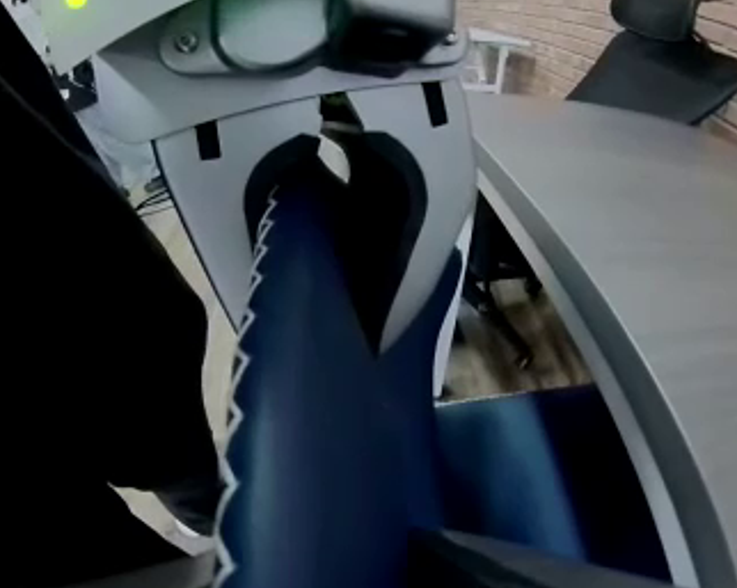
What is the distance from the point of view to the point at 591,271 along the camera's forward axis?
17.4 centimetres

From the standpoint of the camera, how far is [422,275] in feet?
0.443

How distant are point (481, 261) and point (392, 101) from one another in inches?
23.99

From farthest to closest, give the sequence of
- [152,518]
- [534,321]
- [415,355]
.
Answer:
[534,321] → [152,518] → [415,355]

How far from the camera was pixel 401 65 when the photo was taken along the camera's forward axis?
0.093 meters

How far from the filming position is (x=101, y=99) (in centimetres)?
7.9

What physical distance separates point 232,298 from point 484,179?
27.8cm

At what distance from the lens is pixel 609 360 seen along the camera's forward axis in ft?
0.496

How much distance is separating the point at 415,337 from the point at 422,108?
93 mm

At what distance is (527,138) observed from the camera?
32.7cm

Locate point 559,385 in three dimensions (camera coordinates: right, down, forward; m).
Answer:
(0.571, 0.255, 0.917)

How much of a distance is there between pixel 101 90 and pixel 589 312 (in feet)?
0.734

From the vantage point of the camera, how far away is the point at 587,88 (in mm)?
807

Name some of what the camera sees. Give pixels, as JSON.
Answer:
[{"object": "blue backrest", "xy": [312, 467]}]

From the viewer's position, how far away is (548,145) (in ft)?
1.037

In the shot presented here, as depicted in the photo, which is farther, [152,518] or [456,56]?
[152,518]

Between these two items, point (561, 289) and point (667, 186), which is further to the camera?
point (667, 186)

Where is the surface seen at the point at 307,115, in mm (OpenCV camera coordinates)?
(-17, -53, 98)
